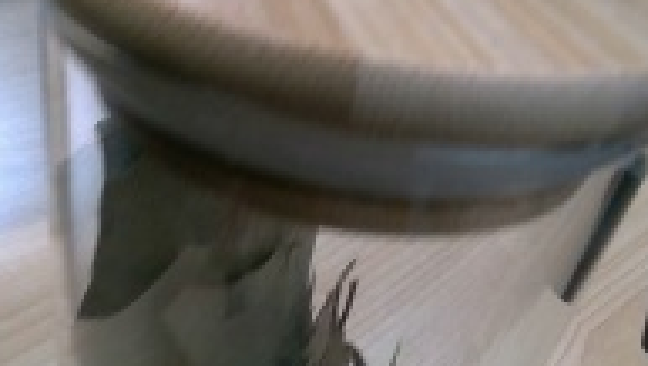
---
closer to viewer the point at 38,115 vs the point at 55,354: The point at 55,354.
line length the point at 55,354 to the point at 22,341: 1.3 cm.
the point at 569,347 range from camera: 24.2 cm.
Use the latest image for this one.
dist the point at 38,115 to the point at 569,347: 25.0 cm.
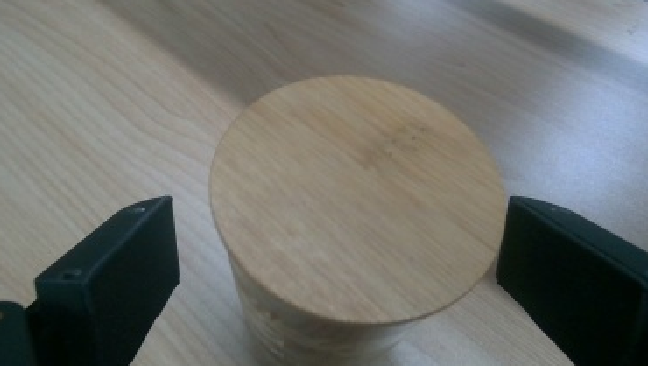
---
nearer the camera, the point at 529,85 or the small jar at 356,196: The small jar at 356,196.
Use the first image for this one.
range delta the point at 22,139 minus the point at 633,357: 7.7 cm.
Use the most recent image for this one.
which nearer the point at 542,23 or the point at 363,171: The point at 363,171.
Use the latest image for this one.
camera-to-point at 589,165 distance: 20.6 cm.
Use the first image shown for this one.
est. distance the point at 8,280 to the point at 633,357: 21.4 cm.
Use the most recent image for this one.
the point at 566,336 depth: 7.8 cm.
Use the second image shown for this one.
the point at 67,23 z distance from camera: 23.9 cm.
